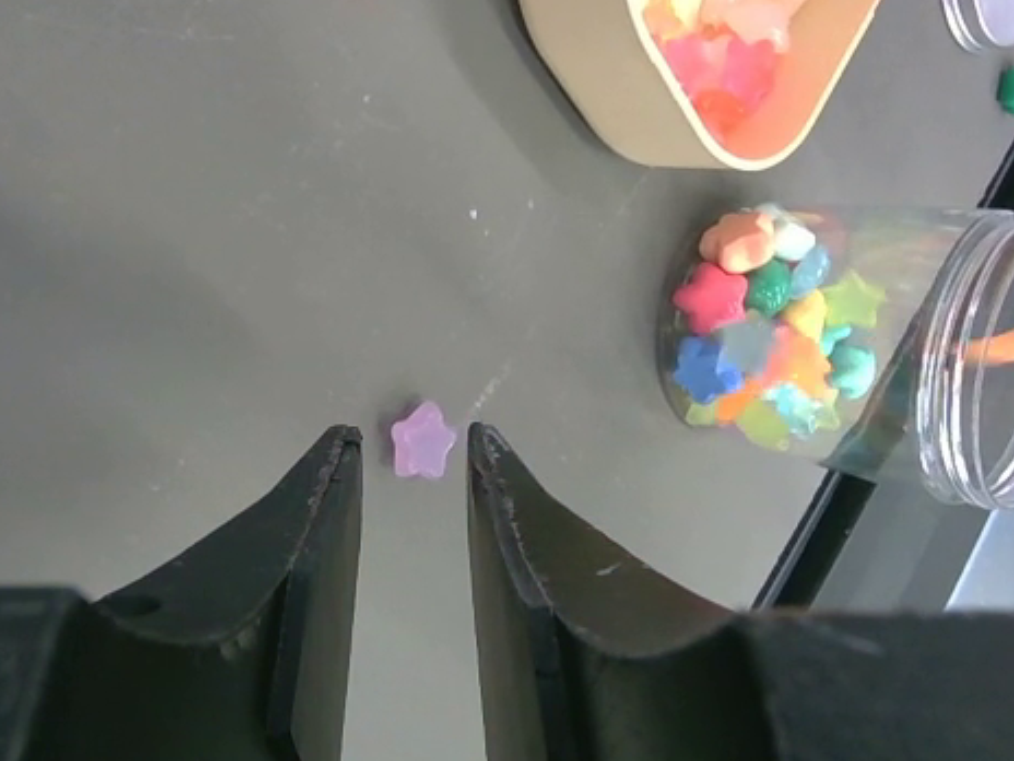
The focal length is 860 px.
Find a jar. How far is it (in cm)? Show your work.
Position in the image: (859, 342)
Opposite edges: (856, 473), (895, 211)
Apparent size = sqrt((895 - 856)^2 + (473 - 211)^2) = 265 px
Physical size ≈ 8.0 cm
Depth = focal length * physical size / apparent size = 860 * 8.0 / 265 = 26.0 cm
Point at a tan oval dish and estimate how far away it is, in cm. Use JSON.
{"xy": [597, 47], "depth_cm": 21.3}
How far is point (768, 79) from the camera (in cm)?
25.9
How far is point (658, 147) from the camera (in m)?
0.235
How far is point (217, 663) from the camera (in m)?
0.045
